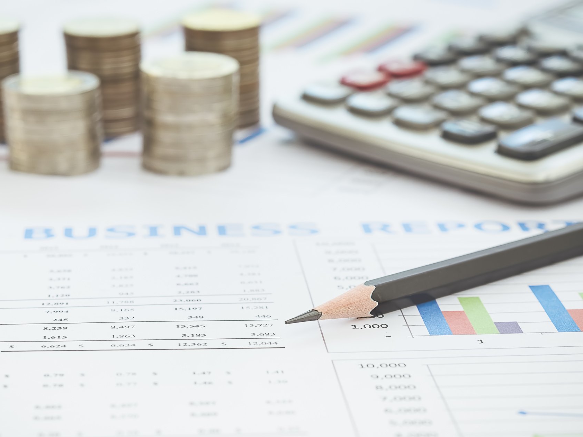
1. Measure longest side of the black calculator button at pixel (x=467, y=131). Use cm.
approx. 1.3 centimeters
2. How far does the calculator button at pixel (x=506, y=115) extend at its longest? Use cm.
approx. 1.3 centimeters
